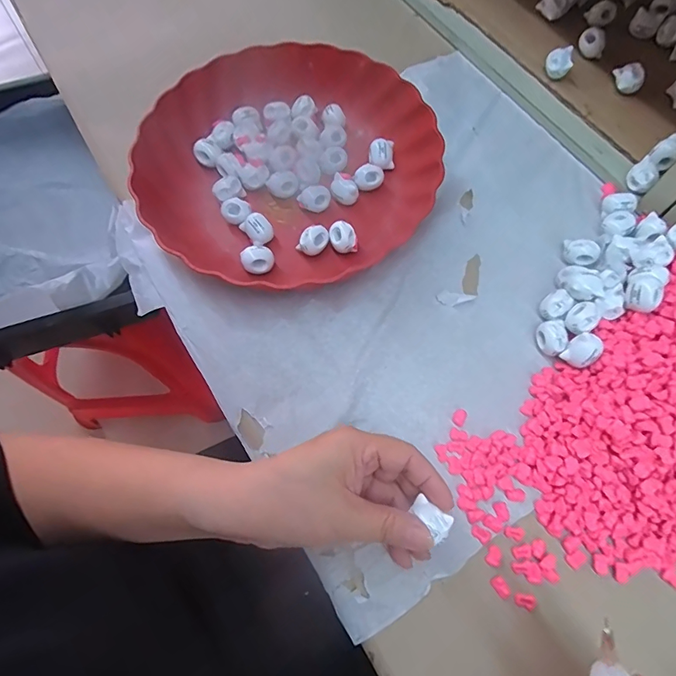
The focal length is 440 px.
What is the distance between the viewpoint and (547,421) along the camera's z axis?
0.303m

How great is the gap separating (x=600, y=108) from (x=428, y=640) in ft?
1.528

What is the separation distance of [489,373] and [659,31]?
39.3 cm

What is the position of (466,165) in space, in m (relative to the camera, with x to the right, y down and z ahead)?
(0.115, -0.154, 0.392)

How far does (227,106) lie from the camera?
398 millimetres

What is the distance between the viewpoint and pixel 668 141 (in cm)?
36.0

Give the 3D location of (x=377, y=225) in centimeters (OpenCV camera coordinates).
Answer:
(3.4, -9.7, 37.7)

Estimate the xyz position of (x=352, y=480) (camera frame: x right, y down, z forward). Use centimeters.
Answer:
(0.8, 8.1, 25.0)

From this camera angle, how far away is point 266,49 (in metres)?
0.397

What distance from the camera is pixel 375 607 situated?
0.887ft

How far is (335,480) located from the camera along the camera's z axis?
241mm

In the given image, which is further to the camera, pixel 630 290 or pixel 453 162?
pixel 453 162

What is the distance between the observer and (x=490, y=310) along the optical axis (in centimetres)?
34.9

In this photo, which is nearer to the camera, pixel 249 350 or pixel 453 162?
pixel 249 350

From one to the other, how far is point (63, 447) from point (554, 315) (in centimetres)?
35.1

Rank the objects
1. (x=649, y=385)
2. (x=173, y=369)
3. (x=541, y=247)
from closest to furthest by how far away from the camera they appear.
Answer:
(x=649, y=385) → (x=541, y=247) → (x=173, y=369)

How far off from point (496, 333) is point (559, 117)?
22.9 centimetres

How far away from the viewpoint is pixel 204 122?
15.56 inches

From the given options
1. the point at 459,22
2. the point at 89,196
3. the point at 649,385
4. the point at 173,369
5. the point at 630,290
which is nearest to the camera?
the point at 649,385

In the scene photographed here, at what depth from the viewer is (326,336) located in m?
0.330

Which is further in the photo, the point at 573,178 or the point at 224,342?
the point at 573,178

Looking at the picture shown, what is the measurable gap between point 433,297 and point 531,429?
12.0cm

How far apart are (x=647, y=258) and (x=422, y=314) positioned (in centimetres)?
17.3
